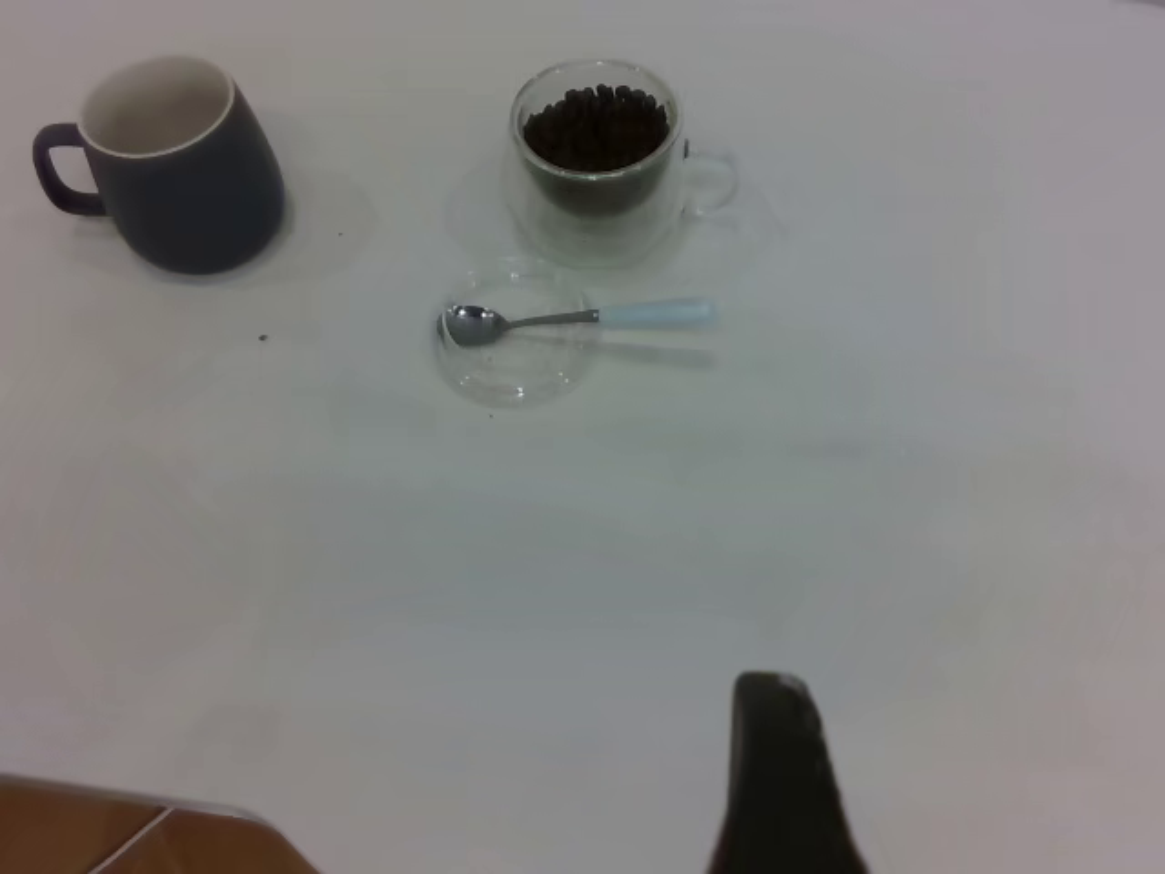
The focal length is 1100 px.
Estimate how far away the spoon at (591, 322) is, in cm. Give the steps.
True size ≈ 14.5 cm
Endpoints: (437, 326), (712, 319)
Size in the image = sqrt((712 - 437)^2 + (326 - 319)^2) = 275 px
Distance = focal length * true size / size in the image = 1100 * 14.5 / 275 = 58.0 cm
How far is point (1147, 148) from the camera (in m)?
0.632
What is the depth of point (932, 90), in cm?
66.3
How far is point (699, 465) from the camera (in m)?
0.538
